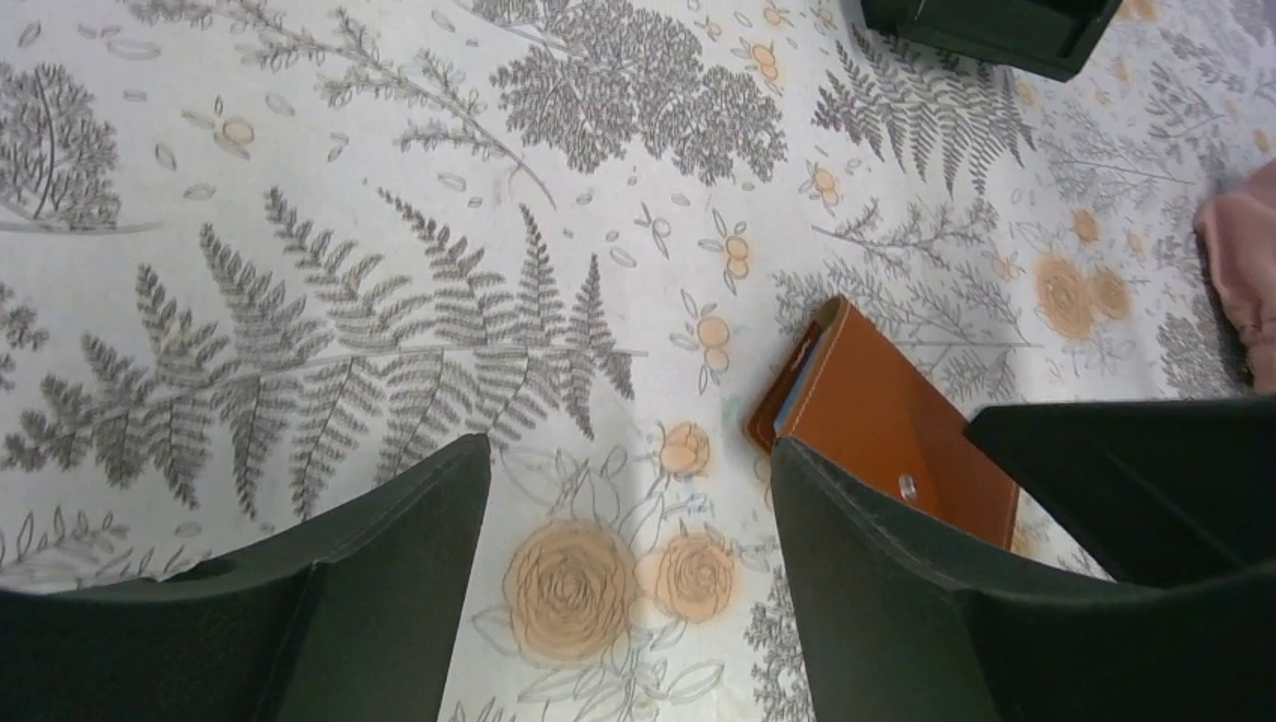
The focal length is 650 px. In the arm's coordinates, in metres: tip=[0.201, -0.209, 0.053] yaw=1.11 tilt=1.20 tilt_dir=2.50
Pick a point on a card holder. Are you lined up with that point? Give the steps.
Card holder: pixel (847, 399)
Spot straight below the gripper: (562, 473)
Offset right in the image: about 0.092 m
Offset up in the image: about 0.028 m
Image right, in the arm's axes = (cos(yaw), sin(yaw)) = (cos(1.11), sin(1.11)) = (0.445, 0.896)
Image up, in the arm's axes = (-sin(yaw), cos(yaw)) = (-0.896, 0.445)
Move = offset right * image right + offset up * image up = 0.092 * (0.445, 0.896) + 0.028 * (-0.896, 0.445) = (0.016, 0.095) m
Target = tip + move = (0.201, -0.209) + (0.016, 0.095) = (0.217, -0.114) m
Distance to move = sqrt(0.016^2 + 0.095^2) = 0.096 m
Lined up (within 0.02 m)? 0.096 >= 0.02, so no
